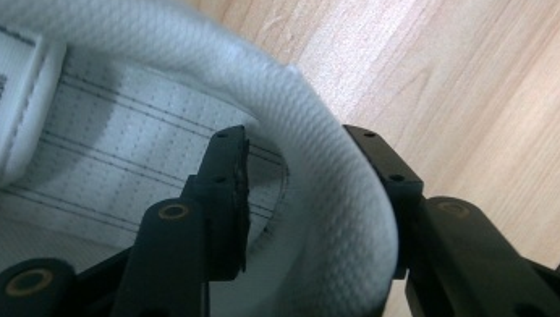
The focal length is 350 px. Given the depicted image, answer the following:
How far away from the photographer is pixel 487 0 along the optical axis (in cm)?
14.8

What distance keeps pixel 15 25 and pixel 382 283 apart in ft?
0.286

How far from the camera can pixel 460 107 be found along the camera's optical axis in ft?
0.512

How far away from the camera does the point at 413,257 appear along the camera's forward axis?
0.249 feet

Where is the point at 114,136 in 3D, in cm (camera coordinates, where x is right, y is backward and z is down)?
(-5.6, -11.7, -0.7)

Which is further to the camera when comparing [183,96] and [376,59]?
[376,59]

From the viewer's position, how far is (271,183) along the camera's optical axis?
135mm

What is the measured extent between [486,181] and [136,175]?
154 millimetres

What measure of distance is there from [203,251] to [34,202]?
89 mm

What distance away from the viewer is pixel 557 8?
0.156 m

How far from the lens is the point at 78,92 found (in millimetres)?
109

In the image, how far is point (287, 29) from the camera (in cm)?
13.5

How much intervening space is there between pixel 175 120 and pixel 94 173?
0.110 ft

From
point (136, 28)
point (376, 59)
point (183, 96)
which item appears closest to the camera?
point (136, 28)

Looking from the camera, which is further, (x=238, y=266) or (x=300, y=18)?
(x=300, y=18)

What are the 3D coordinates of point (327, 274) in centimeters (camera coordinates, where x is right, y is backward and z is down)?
(0.9, -6.7, 2.2)

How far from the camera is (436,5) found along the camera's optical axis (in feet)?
0.474

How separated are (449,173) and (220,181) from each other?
0.398 feet

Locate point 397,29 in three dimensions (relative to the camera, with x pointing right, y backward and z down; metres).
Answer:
(0.047, -0.143, -0.052)

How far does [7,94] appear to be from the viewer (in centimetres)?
7.7

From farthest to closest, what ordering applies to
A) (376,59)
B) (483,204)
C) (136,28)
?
(483,204), (376,59), (136,28)

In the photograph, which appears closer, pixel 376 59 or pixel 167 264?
pixel 167 264
